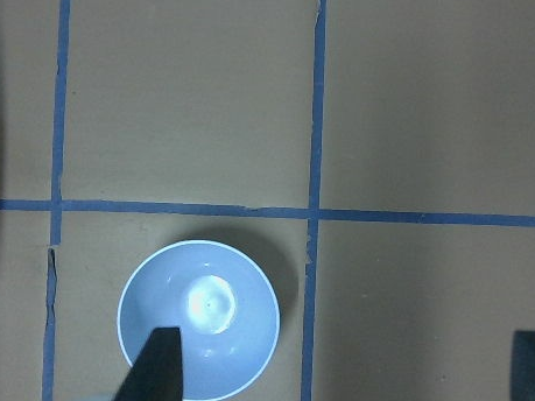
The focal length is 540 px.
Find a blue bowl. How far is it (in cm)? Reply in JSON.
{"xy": [198, 287], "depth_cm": 49.9}
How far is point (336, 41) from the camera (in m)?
0.508
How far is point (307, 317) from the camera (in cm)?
50.5
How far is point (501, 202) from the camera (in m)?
0.500
